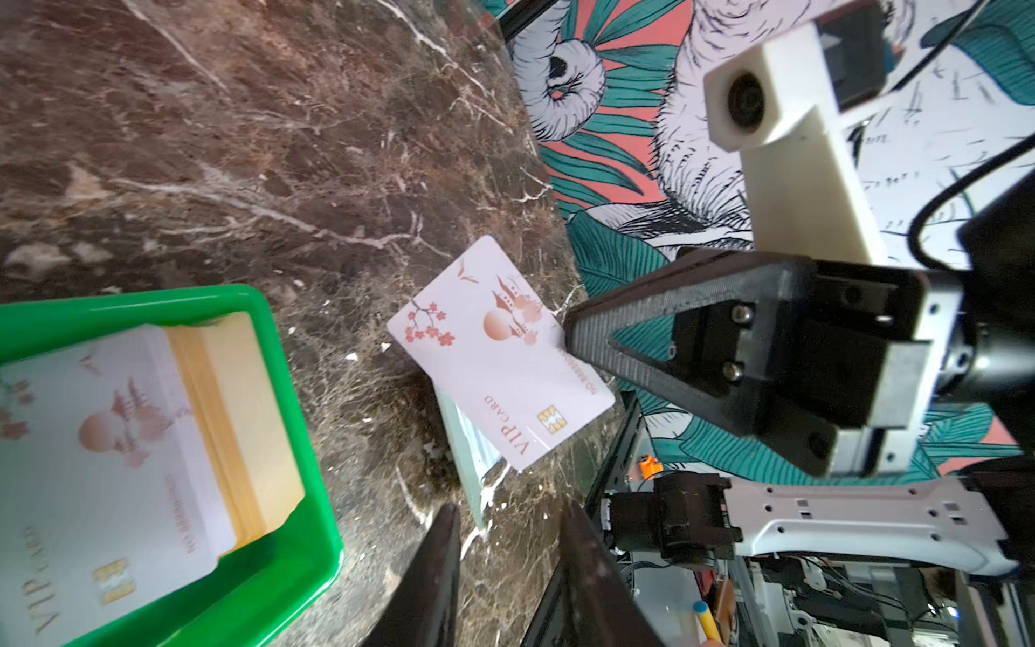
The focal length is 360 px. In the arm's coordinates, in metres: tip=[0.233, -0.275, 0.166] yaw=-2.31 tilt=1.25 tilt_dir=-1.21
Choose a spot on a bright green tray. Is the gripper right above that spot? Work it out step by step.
Bright green tray: pixel (267, 580)
Spot straight below the gripper: (278, 533)
Gap right in the picture: about 0.010 m, ignoring height (the point only appears left of the landing spot because of the viewpoint)
Gap up in the picture: about -0.017 m
Picture right, in the arm's axes = (cos(yaw), sin(yaw)) = (cos(-2.31), sin(-2.31)) = (-0.674, -0.739)
Picture up, in the arm's axes = (-sin(yaw), cos(yaw)) = (0.739, -0.674)
Move = gap right * picture right + gap up * picture up = 0.010 * (-0.674, -0.739) + (-0.017) * (0.739, -0.674) = (-0.019, 0.004) m
Target = tip + move = (0.233, -0.275) + (-0.019, 0.004) = (0.214, -0.271) m
Length of the move = sqrt((-0.019)^2 + 0.004^2) = 0.019 m
Lined up (within 0.02 m)? 0.019 < 0.02, so yes
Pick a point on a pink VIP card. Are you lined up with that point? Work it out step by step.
Pink VIP card: pixel (476, 329)
Spot straight below the gripper: (278, 533)
Gap right in the picture: about 0.011 m
Gap up in the picture: about 0.065 m
Picture right, in the arm's axes = (cos(yaw), sin(yaw)) = (cos(-2.31), sin(-2.31)) = (-0.674, -0.739)
Picture up, in the arm's axes = (-sin(yaw), cos(yaw)) = (0.739, -0.674)
Move = gap right * picture right + gap up * picture up = 0.011 * (-0.674, -0.739) + 0.065 * (0.739, -0.674) = (0.041, -0.052) m
Target = tip + move = (0.233, -0.275) + (0.041, -0.052) = (0.274, -0.327) m
Length of the move = sqrt(0.041^2 + (-0.052)^2) = 0.066 m
Lined up (within 0.02 m)? 0.066 >= 0.02, so no
